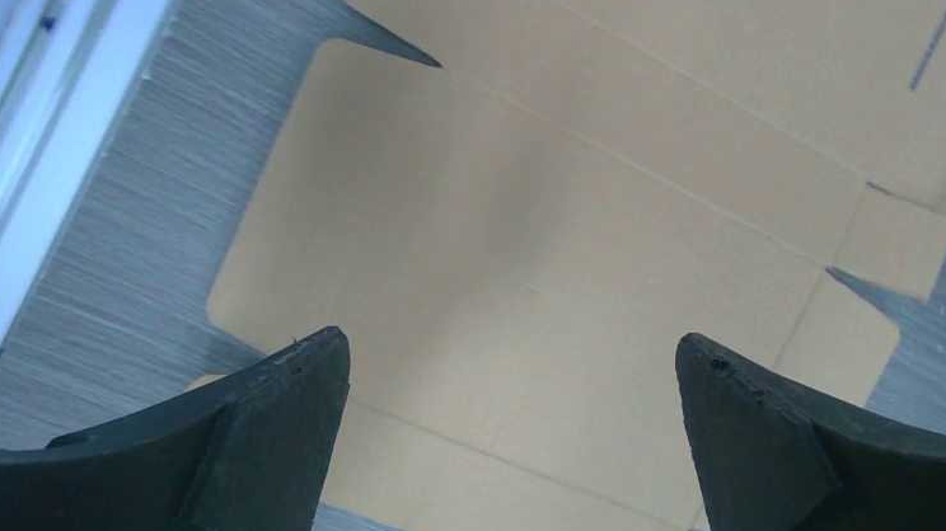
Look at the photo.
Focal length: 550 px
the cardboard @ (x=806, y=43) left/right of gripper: right
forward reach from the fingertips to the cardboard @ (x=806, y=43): 8.8 inches
